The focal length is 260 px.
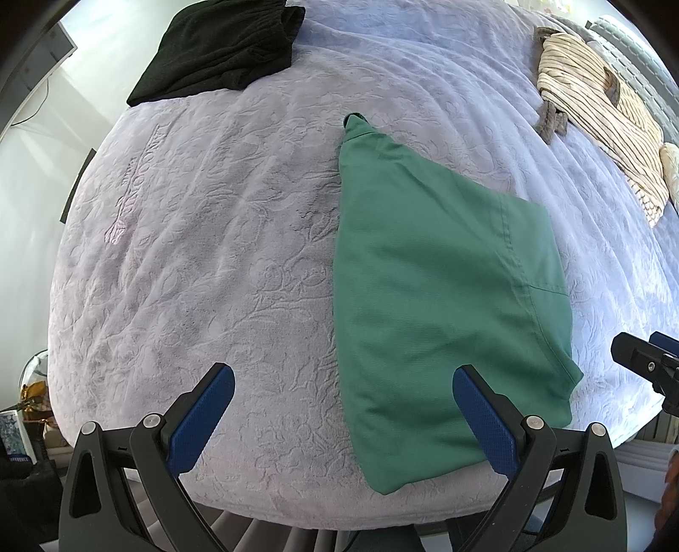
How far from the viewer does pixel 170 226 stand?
299mm

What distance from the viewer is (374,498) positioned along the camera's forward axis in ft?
0.653

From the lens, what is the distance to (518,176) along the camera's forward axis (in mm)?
302

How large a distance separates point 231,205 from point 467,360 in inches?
12.41

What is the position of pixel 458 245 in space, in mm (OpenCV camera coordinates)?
(113, -40, 231)

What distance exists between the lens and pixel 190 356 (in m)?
0.248

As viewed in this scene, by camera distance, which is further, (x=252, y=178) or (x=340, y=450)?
(x=252, y=178)

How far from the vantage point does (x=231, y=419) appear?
227 mm

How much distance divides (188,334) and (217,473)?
160mm

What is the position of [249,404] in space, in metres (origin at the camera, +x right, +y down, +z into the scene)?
(-0.092, 0.118, 0.233)

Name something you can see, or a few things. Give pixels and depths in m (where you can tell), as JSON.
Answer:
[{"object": "green garment", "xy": [433, 297], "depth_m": 0.221}, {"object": "folded black garment", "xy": [221, 47]}, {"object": "lilac bed cover", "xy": [204, 238], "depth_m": 0.290}]

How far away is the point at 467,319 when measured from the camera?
217 millimetres

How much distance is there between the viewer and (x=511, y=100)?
35.2 cm

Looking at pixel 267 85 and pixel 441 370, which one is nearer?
pixel 441 370

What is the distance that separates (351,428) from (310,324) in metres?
0.109

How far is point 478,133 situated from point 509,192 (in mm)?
108

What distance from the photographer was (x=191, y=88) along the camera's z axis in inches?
15.44

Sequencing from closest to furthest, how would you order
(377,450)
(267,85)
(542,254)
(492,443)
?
(492,443), (377,450), (542,254), (267,85)
